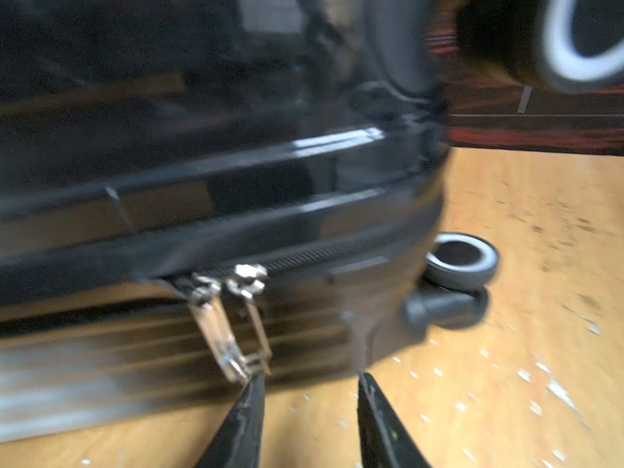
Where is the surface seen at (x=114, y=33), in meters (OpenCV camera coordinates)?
(-0.047, -0.045, 0.060)

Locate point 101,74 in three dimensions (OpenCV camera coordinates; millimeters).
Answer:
(-53, -38, 63)

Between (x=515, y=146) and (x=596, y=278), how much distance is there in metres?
0.29

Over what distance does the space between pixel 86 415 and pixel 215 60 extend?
0.654 ft

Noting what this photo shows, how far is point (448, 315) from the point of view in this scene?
18.1cm

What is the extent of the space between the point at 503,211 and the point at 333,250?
0.959 ft

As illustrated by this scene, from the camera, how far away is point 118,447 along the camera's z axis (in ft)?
0.51

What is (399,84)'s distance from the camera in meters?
0.08

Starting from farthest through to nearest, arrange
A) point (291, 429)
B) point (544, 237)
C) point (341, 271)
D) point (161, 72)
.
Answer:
point (544, 237)
point (291, 429)
point (341, 271)
point (161, 72)

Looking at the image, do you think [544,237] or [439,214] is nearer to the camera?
[439,214]

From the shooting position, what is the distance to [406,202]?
9.5cm

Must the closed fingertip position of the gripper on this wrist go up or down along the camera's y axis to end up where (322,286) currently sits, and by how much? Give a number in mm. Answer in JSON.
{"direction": "up", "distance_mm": 31}

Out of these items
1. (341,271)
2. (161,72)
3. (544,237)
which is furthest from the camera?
(544,237)

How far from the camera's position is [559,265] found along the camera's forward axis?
0.24 meters

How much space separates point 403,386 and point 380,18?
0.600 ft

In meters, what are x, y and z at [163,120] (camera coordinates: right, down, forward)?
(-0.041, -0.029, 0.070)

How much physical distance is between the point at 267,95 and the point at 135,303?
0.09 meters

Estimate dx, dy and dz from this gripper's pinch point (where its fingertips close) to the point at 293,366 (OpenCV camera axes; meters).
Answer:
(-0.006, 0.022, 0.057)

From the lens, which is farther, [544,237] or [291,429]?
[544,237]

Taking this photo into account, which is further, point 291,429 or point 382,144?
point 291,429

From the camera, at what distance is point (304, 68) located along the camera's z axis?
71 millimetres

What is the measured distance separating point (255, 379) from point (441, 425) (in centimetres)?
13.1

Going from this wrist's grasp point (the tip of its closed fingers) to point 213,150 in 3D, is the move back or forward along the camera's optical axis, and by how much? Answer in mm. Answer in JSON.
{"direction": "back", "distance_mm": 20}

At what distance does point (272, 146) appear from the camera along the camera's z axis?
7.7cm

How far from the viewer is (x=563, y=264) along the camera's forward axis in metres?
0.24

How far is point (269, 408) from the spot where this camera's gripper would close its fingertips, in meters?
0.09

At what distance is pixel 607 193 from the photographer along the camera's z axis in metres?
0.31
